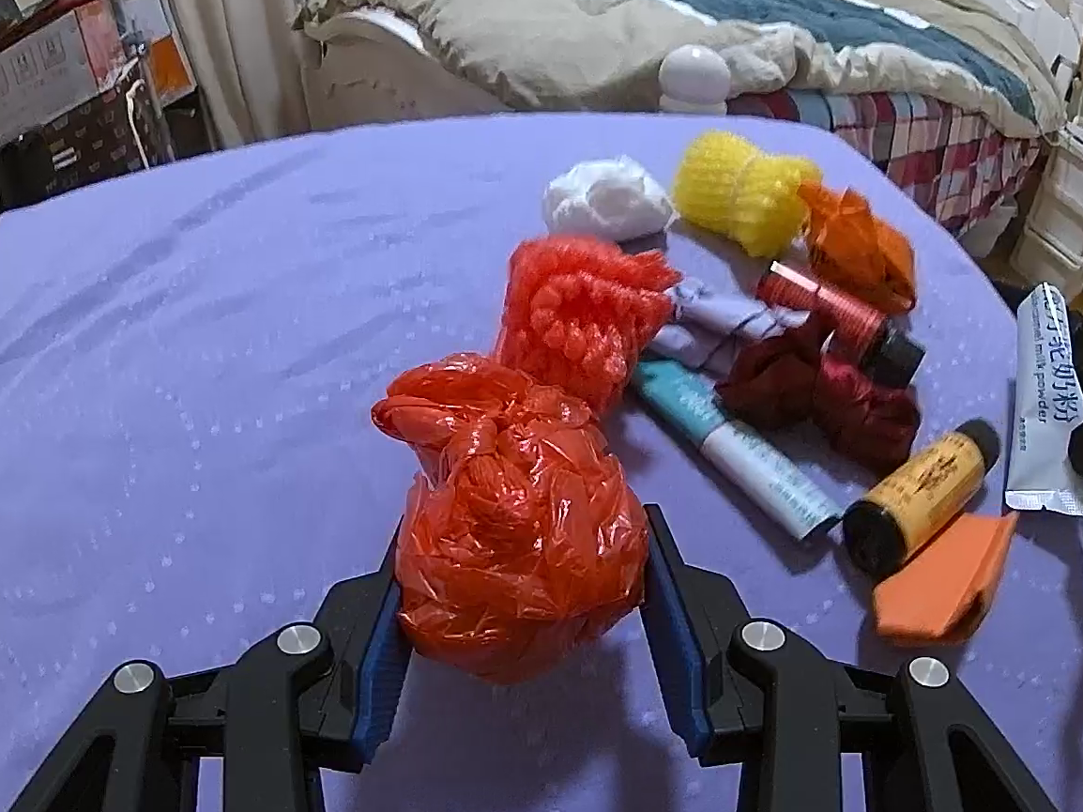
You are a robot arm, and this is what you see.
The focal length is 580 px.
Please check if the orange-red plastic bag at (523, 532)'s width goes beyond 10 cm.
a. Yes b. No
b. No
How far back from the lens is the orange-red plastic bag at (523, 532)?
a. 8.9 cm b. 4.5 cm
a. 8.9 cm
